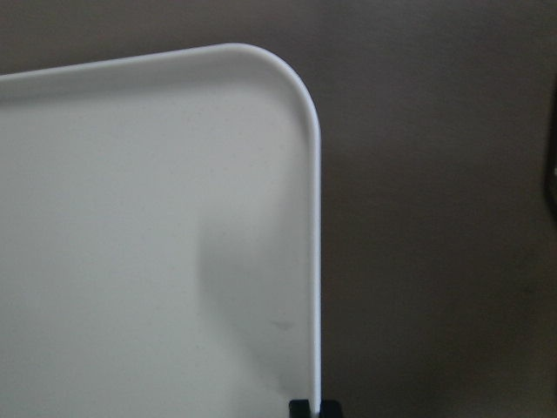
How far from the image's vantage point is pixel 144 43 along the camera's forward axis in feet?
0.778

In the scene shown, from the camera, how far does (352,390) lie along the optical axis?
0.717 feet

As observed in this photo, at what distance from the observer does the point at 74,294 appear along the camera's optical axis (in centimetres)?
22.3

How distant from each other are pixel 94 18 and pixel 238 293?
18.8 cm

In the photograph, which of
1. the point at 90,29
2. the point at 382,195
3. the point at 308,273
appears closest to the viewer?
the point at 308,273

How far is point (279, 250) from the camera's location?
0.192 meters

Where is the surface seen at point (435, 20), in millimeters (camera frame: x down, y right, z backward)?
(-92, 77, -197)

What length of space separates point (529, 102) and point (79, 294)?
9.86 inches

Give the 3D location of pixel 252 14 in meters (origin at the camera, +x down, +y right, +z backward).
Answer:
(-0.106, -0.015, -0.220)

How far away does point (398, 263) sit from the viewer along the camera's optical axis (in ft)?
0.685

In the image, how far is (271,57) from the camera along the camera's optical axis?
7.29 inches

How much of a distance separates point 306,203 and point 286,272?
34mm

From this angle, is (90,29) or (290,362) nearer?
(290,362)

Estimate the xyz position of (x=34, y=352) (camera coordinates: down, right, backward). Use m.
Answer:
(0.084, -0.142, -0.233)

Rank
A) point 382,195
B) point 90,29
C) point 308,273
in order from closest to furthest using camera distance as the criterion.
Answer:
point 308,273
point 382,195
point 90,29

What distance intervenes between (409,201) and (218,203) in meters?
0.097

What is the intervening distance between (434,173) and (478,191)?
0.072ft

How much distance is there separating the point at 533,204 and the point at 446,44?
88 mm

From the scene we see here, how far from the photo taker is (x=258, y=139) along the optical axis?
192 mm

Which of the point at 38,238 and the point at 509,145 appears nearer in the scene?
the point at 509,145

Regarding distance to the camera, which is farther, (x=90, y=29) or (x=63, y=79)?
(x=90, y=29)

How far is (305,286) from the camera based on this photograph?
0.618 feet

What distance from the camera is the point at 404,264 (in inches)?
8.19
